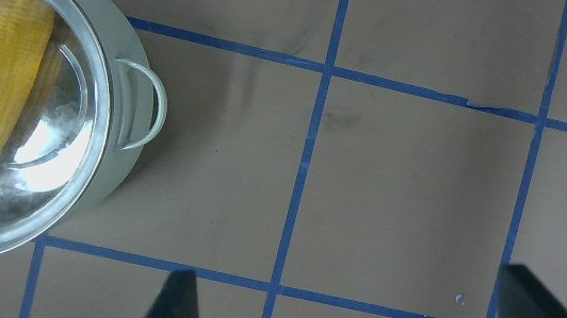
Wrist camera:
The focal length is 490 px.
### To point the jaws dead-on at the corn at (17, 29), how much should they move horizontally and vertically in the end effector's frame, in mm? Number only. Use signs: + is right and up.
-251, 90

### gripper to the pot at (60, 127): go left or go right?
left

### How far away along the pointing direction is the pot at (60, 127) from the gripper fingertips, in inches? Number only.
10.5

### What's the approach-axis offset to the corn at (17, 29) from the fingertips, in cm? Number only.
25.4

